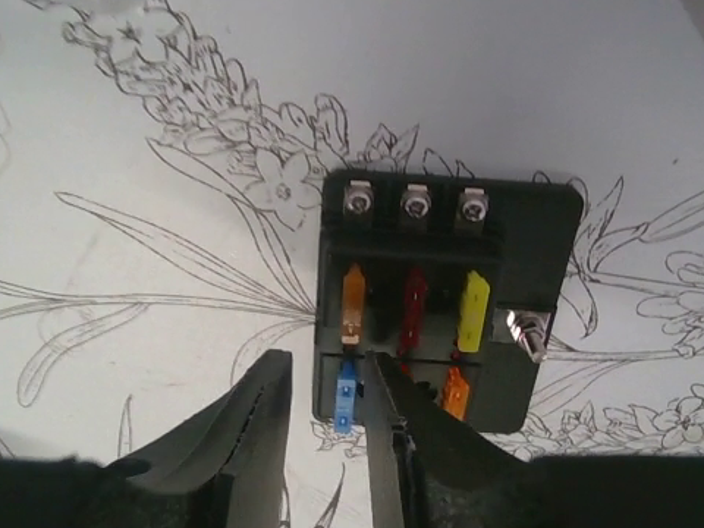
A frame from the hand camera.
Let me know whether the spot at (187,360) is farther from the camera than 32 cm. No
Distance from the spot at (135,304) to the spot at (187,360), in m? 0.025 m
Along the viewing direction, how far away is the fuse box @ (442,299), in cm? 15.1 cm
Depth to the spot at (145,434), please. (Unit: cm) 20.0 cm
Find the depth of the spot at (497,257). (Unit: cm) 14.9 cm
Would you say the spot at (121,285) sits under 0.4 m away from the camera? Yes
